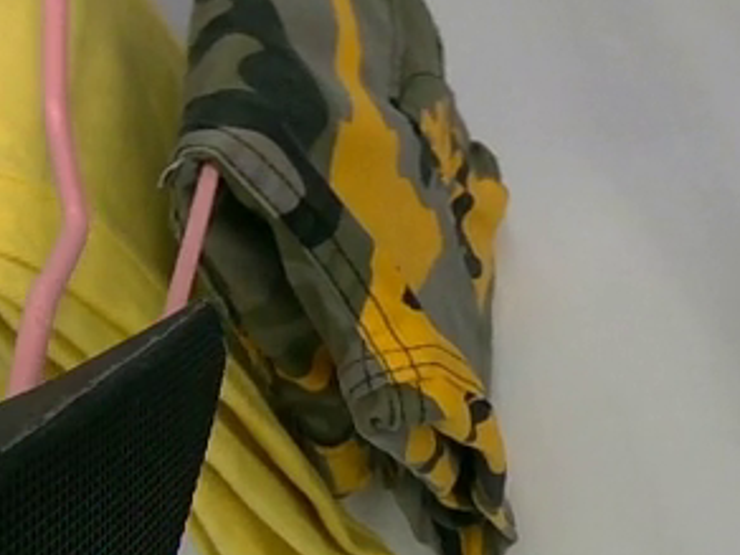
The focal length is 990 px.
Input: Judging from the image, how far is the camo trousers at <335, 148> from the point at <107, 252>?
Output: roughly 7.3 cm
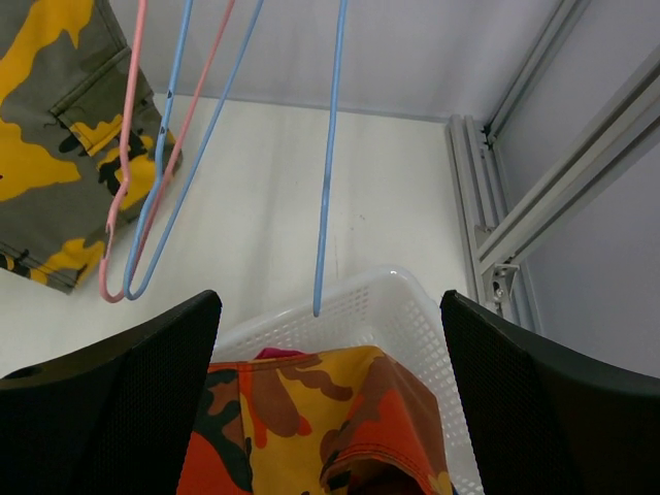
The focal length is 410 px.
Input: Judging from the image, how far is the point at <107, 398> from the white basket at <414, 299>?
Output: roughly 41.5 cm
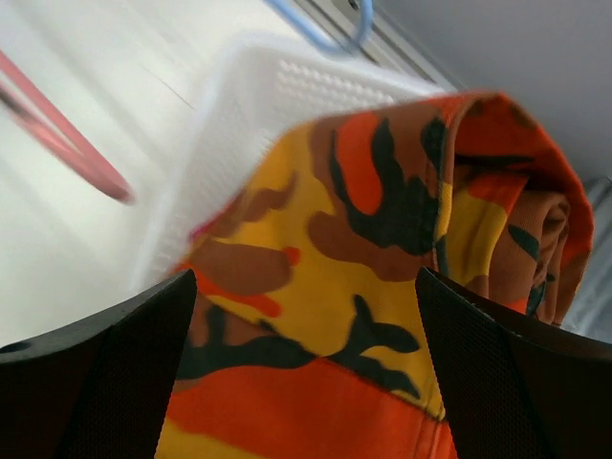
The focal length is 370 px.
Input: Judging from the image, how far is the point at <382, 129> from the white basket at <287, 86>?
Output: roughly 20.8 cm
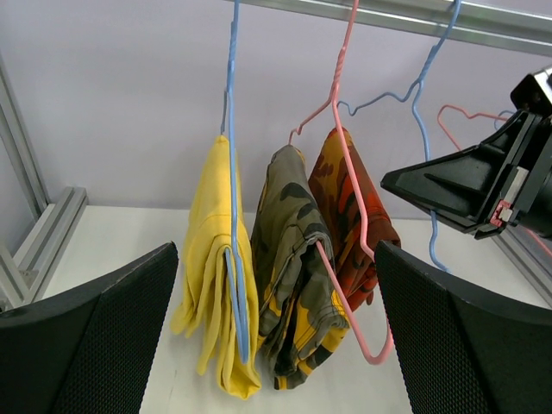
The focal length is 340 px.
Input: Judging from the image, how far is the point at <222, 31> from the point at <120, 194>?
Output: roughly 41.8 cm
